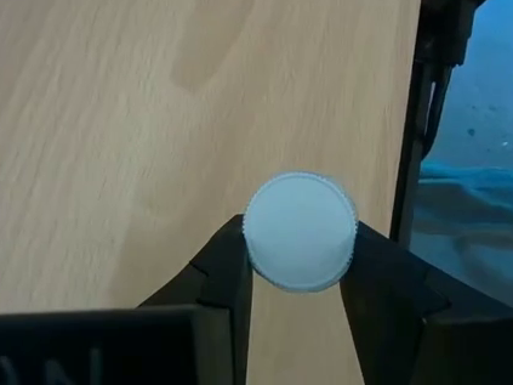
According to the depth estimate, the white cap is 9.3 cm from the camera.
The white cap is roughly 2.6 cm across.
